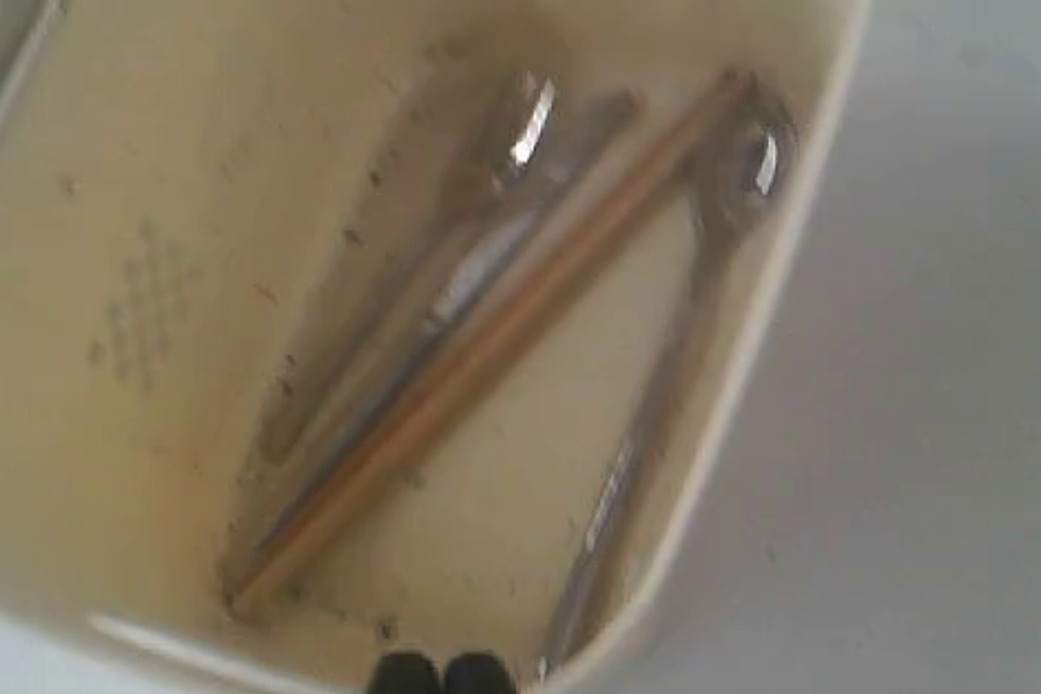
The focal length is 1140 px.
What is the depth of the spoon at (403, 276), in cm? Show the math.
Actual span: about 16.2 cm
Edge pixels: (266, 459), (551, 80)
Span in pixels = sqrt((551 - 266)^2 + (459 - 80)^2) = 474 px
Depth = focal length * actual span / span in pixels = 1140 * 16.2 / 474 = 39.0 cm
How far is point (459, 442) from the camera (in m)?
0.371
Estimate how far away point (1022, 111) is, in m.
0.379
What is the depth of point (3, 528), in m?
0.284
